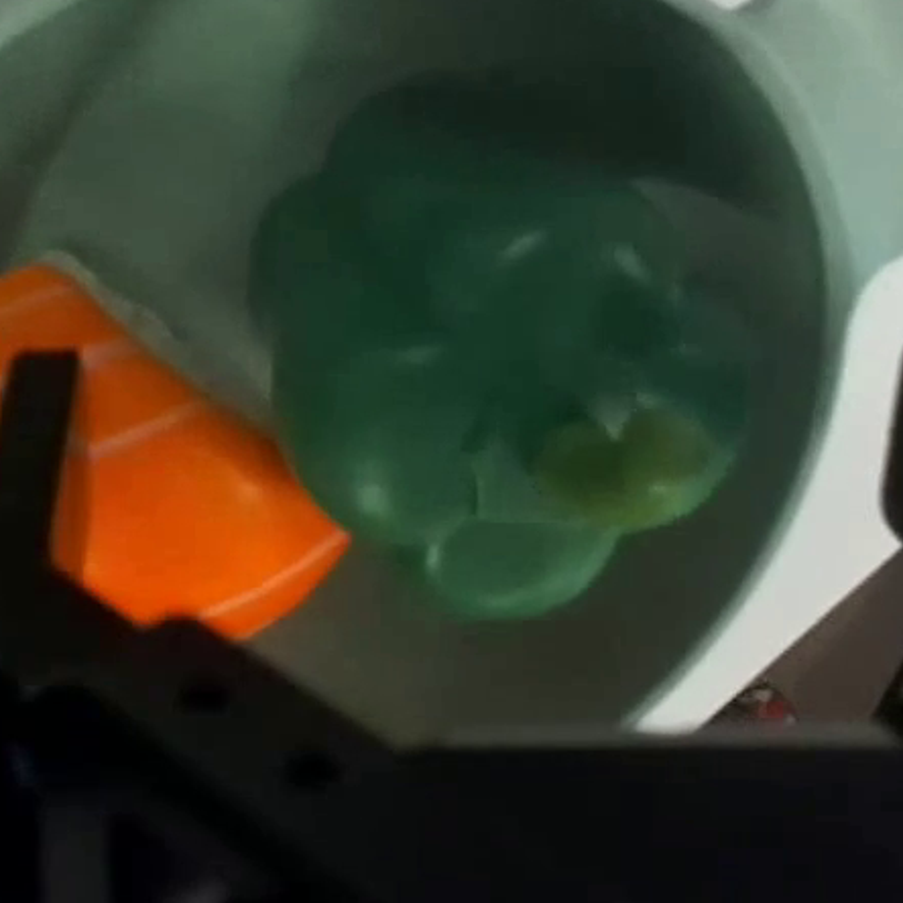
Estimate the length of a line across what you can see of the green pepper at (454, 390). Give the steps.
Physical size: about 4.7 cm
Opposite edges: (337, 522), (642, 179)
Size in pixels = sqrt((642 - 337)^2 + (522 - 179)^2) = 459 px
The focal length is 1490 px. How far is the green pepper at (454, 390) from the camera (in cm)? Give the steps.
Depth = focal length * physical size / size in pixels = 1490 * 4.7 / 459 = 15.3 cm
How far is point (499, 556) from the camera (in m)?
0.151
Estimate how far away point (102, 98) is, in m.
0.171
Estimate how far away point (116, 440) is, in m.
0.163
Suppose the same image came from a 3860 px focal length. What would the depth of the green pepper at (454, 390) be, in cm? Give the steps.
Depth = focal length * physical size / size in pixels = 3860 * 4.7 / 459 = 39.5 cm
